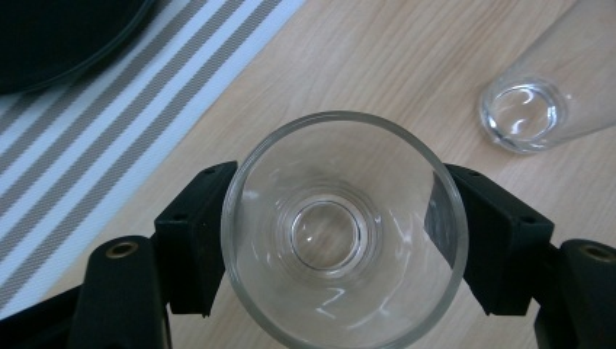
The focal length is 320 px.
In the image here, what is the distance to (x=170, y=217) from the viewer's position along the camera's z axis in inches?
2.86

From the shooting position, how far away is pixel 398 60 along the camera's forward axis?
0.746ft

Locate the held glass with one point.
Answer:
(342, 230)

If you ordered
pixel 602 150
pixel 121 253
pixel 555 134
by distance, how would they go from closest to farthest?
pixel 121 253 → pixel 555 134 → pixel 602 150

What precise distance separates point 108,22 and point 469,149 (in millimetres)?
267

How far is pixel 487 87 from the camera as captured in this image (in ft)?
0.706

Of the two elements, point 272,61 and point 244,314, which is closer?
point 244,314

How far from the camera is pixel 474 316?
192 millimetres

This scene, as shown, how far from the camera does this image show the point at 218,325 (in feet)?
0.638

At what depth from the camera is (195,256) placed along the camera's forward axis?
0.073 meters

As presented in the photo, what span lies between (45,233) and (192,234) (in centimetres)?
20.4

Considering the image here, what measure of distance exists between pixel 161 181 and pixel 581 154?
0.283m

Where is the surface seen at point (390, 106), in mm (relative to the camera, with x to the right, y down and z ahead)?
(57, -47, 220)

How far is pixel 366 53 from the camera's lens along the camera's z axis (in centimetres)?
22.9

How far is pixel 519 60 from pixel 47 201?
1.032 ft

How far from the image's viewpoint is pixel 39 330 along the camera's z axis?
0.062 m

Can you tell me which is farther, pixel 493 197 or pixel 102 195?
pixel 102 195

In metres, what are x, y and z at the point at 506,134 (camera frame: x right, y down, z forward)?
(0.130, -0.026, 0.206)
